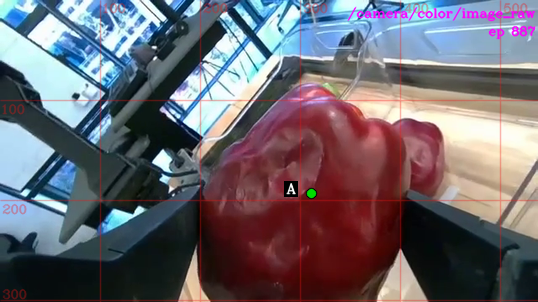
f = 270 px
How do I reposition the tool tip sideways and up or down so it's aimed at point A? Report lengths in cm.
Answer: right: 0.0, up: 1.6
